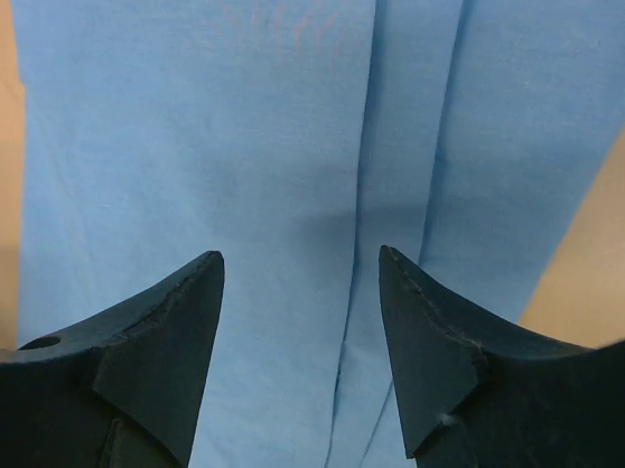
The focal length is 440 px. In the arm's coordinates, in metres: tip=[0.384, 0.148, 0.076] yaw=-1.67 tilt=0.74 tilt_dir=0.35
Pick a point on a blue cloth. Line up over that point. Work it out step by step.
Blue cloth: pixel (289, 101)
Going straight down, the gripper lands at: (336, 231)
Error right in the image ≈ -0.018 m
Error up in the image ≈ 0.052 m
Image right, in the arm's axes = (cos(yaw), sin(yaw)) = (cos(-1.67), sin(-1.67)) = (-0.099, -0.995)
Image up, in the arm's axes = (-sin(yaw), cos(yaw)) = (0.995, -0.099)
Move = error right × image right + error up × image up = -0.018 × (-0.099, -0.995) + 0.052 × (0.995, -0.099) = (0.054, 0.013) m
Target = tip + move = (0.384, 0.148) + (0.054, 0.013) = (0.438, 0.161) m
Length of the move = √(0.054² + 0.013²) = 0.056 m
Lined up to begin with (within 0.02 m)? 0.056 ≥ 0.02, so no
